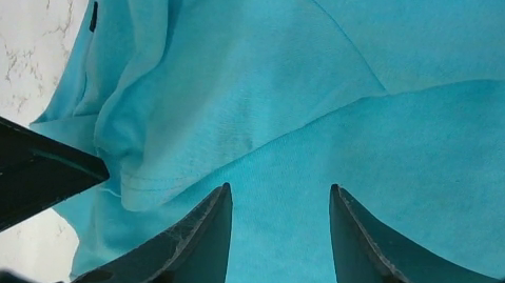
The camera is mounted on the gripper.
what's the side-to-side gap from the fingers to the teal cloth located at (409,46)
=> right: 5.3 centimetres
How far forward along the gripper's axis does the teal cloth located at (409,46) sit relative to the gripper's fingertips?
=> 5.7 centimetres
